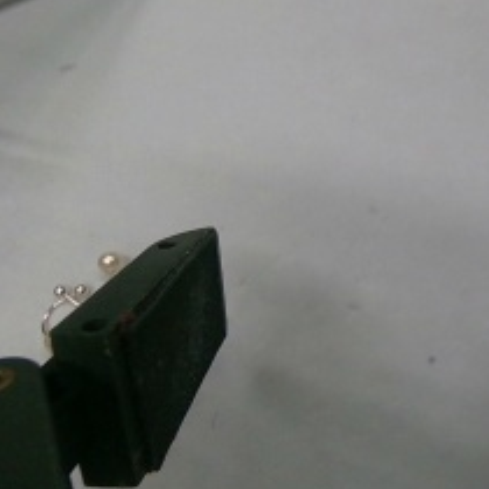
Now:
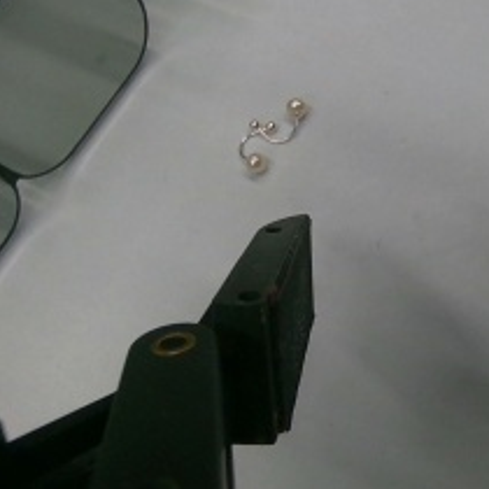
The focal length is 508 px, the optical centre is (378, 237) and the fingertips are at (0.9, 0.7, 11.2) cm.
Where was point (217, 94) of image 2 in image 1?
[20, 258]
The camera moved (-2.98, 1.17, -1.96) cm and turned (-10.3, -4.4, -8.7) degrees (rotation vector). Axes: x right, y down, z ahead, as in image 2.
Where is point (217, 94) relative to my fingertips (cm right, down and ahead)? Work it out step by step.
In image 1: (20, 258)
Lens distortion: small
Corrected for the turn = (20, 258) rotated by (10.3, 4.4, 8.7) degrees = (77, 118)
Shift in x = 77 - 217 = -140 px
Pixels from centre = 77 - 378 = -301 px
Depth = (focal length * move right - pixels from centre * move ahead) / shift = (508 * (-2.98) - (-301) * (-1.96)) / (-140) = (-1513.84 - 589.96) / (-140) = -2103.8 / (-140) = 15.0 cm
Right of the camera = (x - centre x) * depth / focal length = (217 - 378) * 15.0 / 508 = -4.8 cm
Down from the camera = (y - centre y) * depth / focal length = (94 - 237) * 15.0 / 508 = -4.2 cm
Offset = (right, down, depth) - fingertips = (-4.8, -4.2, 15.0) - (0.9, 0.7, 11.2) = (-5.7, -4.9, 3.8) cm
Between the fingers? no
